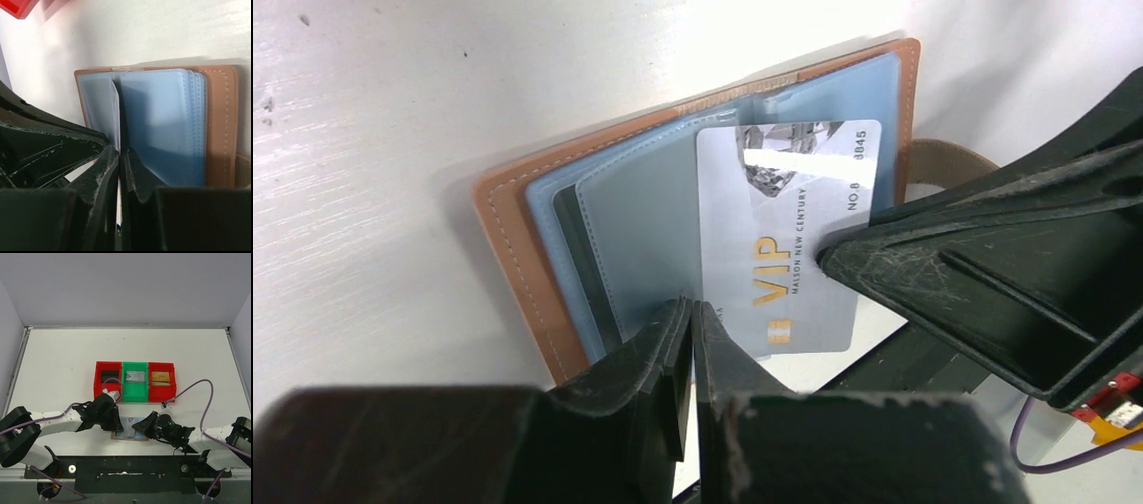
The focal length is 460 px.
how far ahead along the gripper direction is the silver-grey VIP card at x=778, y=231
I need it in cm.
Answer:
1.7 centimetres
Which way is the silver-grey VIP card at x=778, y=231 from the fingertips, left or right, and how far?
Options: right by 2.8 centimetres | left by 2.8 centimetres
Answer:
right by 2.8 centimetres
